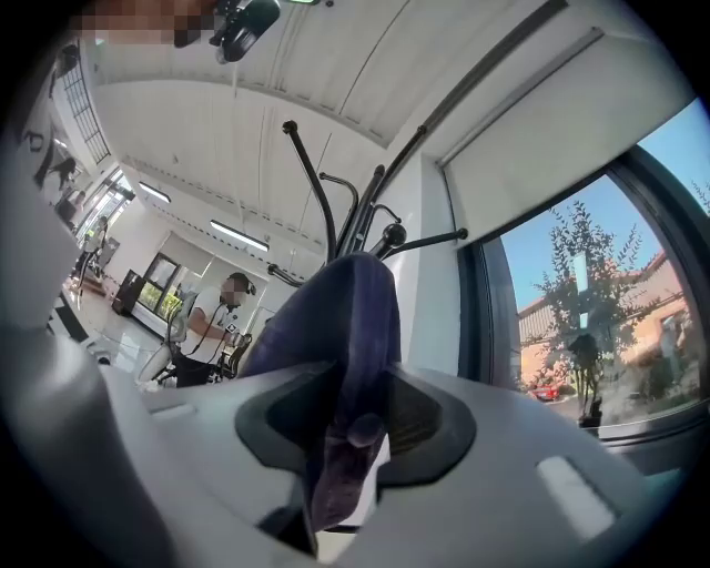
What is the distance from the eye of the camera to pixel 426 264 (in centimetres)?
52.7

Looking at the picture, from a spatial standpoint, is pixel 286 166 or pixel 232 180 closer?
pixel 286 166

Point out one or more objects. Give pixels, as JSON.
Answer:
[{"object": "cloth", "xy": [350, 323]}]

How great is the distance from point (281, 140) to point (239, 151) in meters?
0.629

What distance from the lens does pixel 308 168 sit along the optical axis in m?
0.203

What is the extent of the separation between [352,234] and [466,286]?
50.8 centimetres

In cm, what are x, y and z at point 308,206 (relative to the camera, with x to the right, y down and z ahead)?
(-63.4, -96.8, 201.7)

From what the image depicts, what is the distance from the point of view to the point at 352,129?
1.056 m

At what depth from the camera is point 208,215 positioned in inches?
90.21

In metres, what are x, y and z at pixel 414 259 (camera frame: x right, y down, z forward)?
(0.190, -0.076, 0.545)

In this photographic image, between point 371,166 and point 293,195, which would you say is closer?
point 371,166

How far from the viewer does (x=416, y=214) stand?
2.164 ft

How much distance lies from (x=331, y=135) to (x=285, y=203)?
1158mm

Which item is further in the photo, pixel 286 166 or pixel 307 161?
pixel 286 166

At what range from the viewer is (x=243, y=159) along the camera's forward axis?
1.466m

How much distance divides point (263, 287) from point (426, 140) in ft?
13.463

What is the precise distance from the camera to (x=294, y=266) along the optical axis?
12.222 feet

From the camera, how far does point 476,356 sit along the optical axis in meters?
0.426
